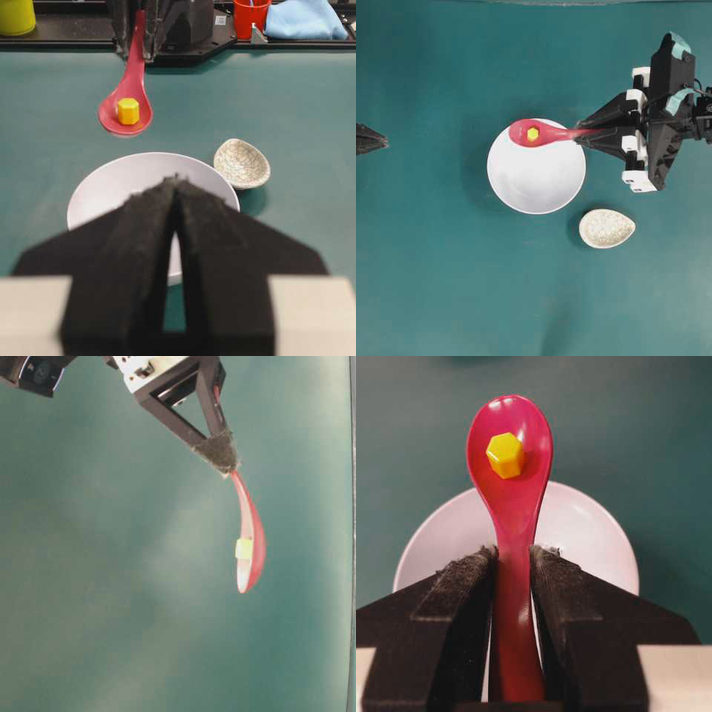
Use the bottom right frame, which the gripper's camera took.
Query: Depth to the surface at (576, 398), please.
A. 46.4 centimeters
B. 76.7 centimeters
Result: A. 46.4 centimeters
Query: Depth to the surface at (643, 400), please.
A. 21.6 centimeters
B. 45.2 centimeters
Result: B. 45.2 centimeters
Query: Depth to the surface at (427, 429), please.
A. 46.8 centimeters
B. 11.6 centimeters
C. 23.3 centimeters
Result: A. 46.8 centimeters
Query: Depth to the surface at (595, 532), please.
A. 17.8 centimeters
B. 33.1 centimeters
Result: B. 33.1 centimeters
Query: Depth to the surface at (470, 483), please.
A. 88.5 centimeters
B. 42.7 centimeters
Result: B. 42.7 centimeters
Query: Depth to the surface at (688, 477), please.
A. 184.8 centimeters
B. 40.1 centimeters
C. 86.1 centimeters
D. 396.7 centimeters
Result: B. 40.1 centimeters
